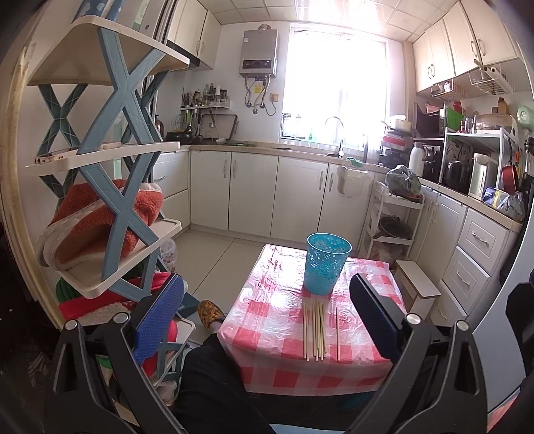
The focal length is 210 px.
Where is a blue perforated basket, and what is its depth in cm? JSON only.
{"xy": [327, 255], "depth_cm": 52.9}
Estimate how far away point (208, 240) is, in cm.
171.2
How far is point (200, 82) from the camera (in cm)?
182.0
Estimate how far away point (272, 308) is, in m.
0.521
